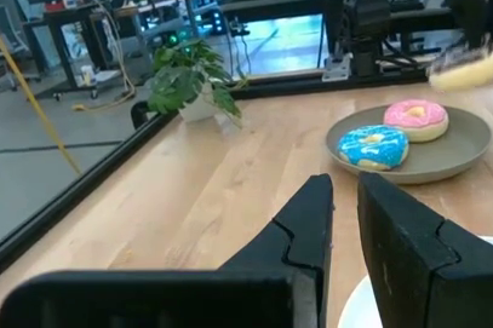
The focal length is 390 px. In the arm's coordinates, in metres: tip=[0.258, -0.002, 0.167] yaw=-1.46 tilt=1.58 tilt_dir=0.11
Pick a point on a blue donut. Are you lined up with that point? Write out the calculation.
Blue donut: pixel (373, 145)
Spot straight below the gripper: below the image
Offset right in the image ≈ 0.053 m
Offset up in the image ≈ 0.311 m
Image right, in the arm's axes = (cos(yaw), sin(yaw)) = (cos(-1.46), sin(-1.46)) = (0.111, -0.994)
Image up, in the arm's axes = (-sin(yaw), cos(yaw)) = (0.994, 0.111)
Move = offset right · image right + offset up · image up = 0.053 · (0.111, -0.994) + 0.311 · (0.994, 0.111) = (0.315, -0.018) m
Target = tip + move = (0.258, -0.002) + (0.315, -0.018) = (0.573, -0.020) m
Distance to move = √(0.315² + (-0.018)²) = 0.316 m
Lined up (within 0.02 m)? 0.316 ≥ 0.02, so no
